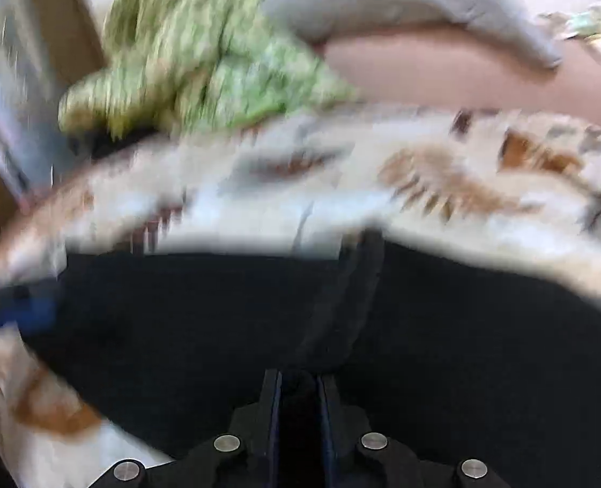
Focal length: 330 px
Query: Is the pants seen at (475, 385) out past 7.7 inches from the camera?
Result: Nope
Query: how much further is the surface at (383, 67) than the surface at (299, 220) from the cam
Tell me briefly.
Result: Around 10.2 inches, I think.
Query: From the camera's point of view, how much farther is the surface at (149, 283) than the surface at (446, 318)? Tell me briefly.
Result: 3.0 inches more distance.
